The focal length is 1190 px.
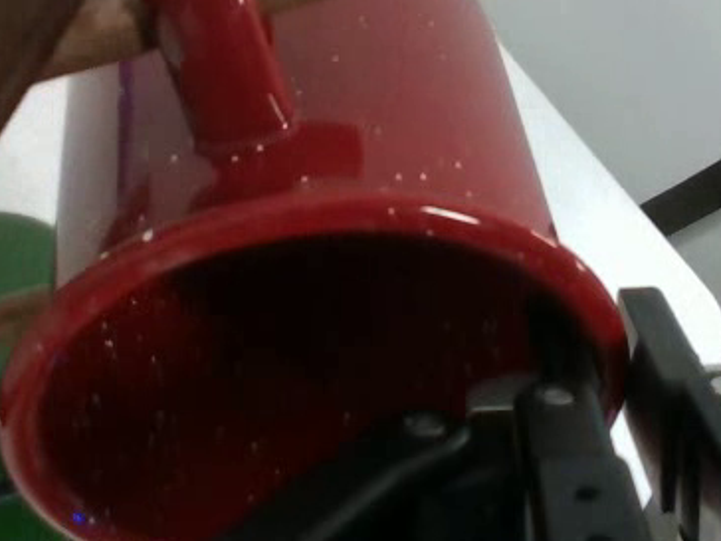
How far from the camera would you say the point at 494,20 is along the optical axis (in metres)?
1.089

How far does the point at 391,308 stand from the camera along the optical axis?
262 mm

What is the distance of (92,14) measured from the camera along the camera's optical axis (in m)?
0.160

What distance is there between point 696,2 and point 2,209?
0.695m

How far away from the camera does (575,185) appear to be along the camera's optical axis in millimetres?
614

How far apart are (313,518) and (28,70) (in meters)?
0.062

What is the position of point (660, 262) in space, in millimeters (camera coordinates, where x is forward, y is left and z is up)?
(630, -159, 4)

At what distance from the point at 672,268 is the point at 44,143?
0.339 metres

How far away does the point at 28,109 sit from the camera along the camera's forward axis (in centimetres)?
45.8

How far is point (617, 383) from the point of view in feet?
0.597

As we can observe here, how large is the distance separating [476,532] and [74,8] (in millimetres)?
79

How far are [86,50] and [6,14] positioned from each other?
30mm

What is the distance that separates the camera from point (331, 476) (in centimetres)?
13.9

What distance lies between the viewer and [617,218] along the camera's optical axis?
623mm

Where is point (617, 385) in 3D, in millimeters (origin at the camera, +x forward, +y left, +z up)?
(182, -39, -18)

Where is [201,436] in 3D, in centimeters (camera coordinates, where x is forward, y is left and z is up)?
(23.2, 3.0, -3.2)

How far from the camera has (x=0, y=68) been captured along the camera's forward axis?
14.0 cm
